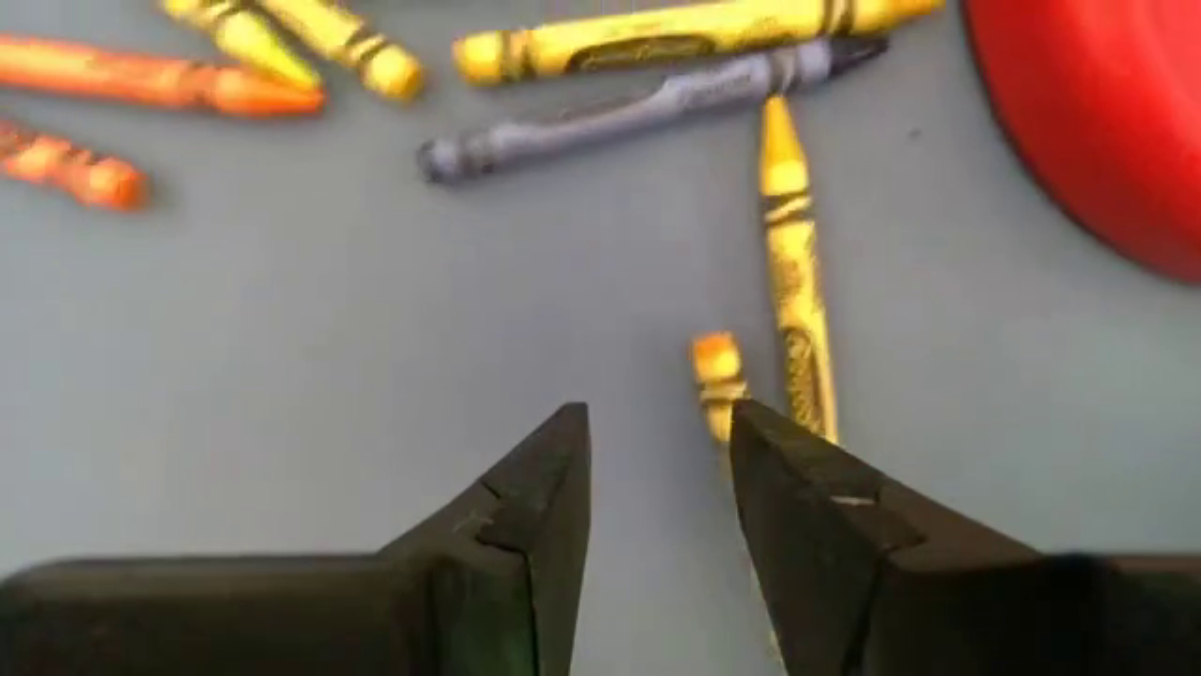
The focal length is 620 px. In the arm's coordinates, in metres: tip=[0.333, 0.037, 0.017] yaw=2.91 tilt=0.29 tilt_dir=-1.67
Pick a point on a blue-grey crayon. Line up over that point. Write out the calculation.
Blue-grey crayon: pixel (764, 74)
Where the gripper would land: (655, 417)
Offset right in the picture ≈ 0.019 m
Offset up in the picture ≈ 0.067 m
Picture right, in the arm's axes = (cos(yaw), sin(yaw)) = (cos(2.91), sin(2.91)) = (-0.973, 0.230)
Picture up, in the arm's axes = (-sin(yaw), cos(yaw)) = (-0.230, -0.973)
Move = offset right × picture right + offset up × picture up = 0.019 × (-0.973, 0.230) + 0.067 × (-0.230, -0.973) = (-0.034, -0.061) m
New position = tip + move = (0.333, 0.037) + (-0.034, -0.061) = (0.299, -0.024) m
Distance to move = √((-0.034)² + (-0.061)²) = 0.070 m
Already lined up (within 0.02 m)? 0.070 ≥ 0.02, so no
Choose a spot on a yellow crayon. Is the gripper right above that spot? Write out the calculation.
Yellow crayon: pixel (340, 36)
Where the gripper would land: (655, 417)
Offset right in the picture ≈ -0.059 m
Offset up in the picture ≈ 0.073 m
Picture right, in the arm's axes = (cos(yaw), sin(yaw)) = (cos(2.91), sin(2.91)) = (-0.973, 0.230)
Picture up, in the arm's axes = (-sin(yaw), cos(yaw)) = (-0.230, -0.973)
Move = offset right × picture right + offset up × picture up = -0.059 × (-0.973, 0.230) + 0.073 × (-0.230, -0.973) = (0.041, -0.085) m
New position = tip + move = (0.333, 0.037) + (0.041, -0.085) = (0.374, -0.048) m
Distance to move = √(0.041² + (-0.085)²) = 0.094 m
Lined up (within 0.02 m)? 0.094 ≥ 0.02, so no
